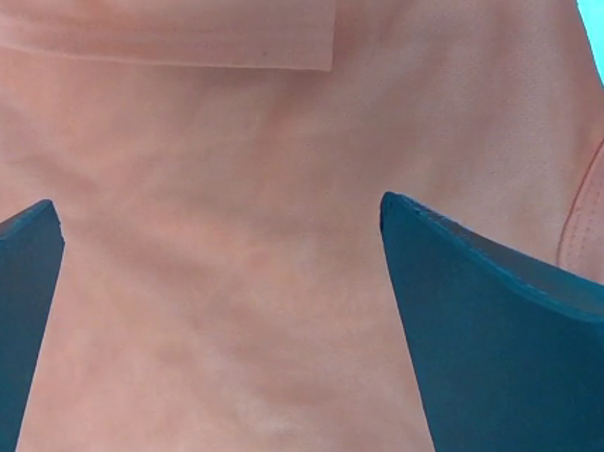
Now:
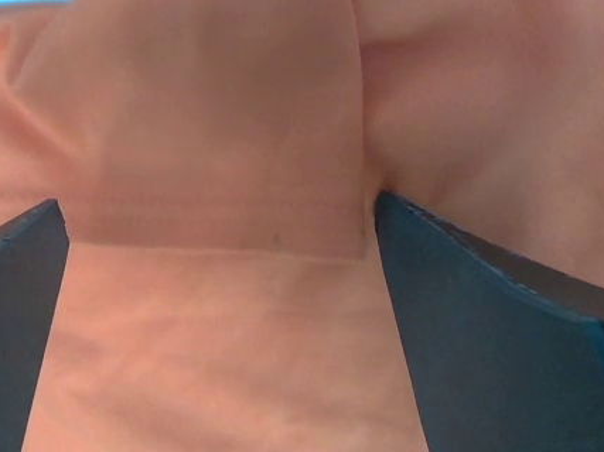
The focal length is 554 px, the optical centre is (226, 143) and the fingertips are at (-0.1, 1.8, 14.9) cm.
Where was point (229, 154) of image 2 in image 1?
out of view
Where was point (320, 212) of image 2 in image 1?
[301, 32]
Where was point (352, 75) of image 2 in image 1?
out of view
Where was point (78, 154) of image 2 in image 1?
out of view
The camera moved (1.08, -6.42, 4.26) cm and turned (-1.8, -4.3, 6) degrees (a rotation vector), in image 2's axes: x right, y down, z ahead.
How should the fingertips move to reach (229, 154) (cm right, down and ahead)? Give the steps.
Match in image 1: out of view, so can't triangulate
Estimated depth ≈ 14.9 cm
Right of the camera = (x - centre x) · depth / focal length = (229 - 226) · 14.9 / 554 = 0.1 cm
Down from the camera = (y - centre y) · depth / focal length = (154 - 143) · 14.9 / 554 = 0.3 cm
From the fingertips = (right, down, depth) - fingertips = (0.1, 0.3, 14.9) - (-0.1, 1.8, 14.9) = (0.2, -1.5, 0.0) cm
Between the fingers? maybe
